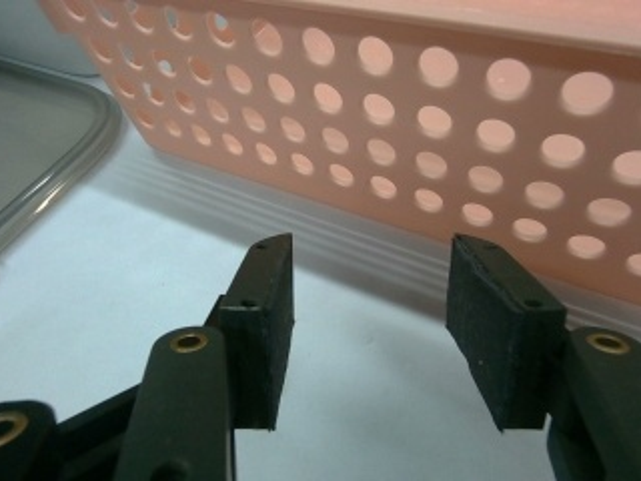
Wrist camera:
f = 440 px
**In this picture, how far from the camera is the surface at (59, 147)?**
Close to 21.0 cm.

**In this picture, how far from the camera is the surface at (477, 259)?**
Close to 8.5 cm.

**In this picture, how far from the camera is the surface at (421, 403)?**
Close to 12.1 cm.

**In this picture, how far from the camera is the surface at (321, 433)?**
Close to 12.0 cm.

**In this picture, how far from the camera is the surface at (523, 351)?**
Close to 6.9 cm.

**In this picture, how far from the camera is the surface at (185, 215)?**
Close to 17.5 cm.

